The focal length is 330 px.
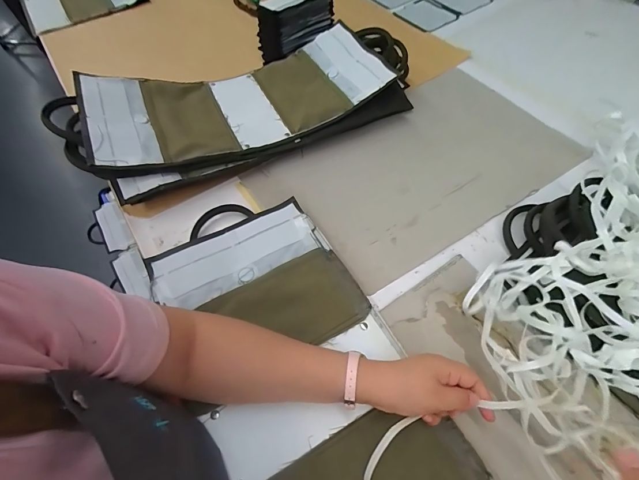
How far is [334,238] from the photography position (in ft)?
1.605

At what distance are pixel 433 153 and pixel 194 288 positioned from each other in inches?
17.48

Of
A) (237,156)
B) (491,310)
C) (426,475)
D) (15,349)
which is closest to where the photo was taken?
(15,349)

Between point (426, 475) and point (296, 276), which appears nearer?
point (426, 475)

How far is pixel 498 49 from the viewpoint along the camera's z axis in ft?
2.587

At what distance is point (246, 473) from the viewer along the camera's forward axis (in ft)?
1.096

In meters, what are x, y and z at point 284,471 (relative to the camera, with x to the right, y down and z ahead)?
(-0.036, 0.238, 0.334)

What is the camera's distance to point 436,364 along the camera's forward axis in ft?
1.084

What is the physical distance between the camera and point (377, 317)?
0.421 metres

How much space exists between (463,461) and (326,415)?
147mm

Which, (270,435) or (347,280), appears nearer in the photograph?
(270,435)

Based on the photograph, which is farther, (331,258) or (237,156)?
(237,156)

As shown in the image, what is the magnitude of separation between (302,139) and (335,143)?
62 mm

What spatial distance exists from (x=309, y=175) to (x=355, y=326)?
27.0cm

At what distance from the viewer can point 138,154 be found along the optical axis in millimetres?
481

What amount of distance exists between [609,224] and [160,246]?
0.599 metres

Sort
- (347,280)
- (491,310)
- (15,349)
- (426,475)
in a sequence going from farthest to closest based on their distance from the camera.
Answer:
1. (347,280)
2. (491,310)
3. (426,475)
4. (15,349)

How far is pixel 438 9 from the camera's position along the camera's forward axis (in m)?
0.847

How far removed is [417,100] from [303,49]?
0.834ft

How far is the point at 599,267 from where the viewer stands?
0.349m

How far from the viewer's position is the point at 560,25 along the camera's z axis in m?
0.822

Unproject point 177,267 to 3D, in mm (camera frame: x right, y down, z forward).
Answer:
(-198, 38, 454)

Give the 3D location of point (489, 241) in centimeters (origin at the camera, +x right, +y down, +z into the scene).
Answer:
(25.5, 0.2, 48.6)
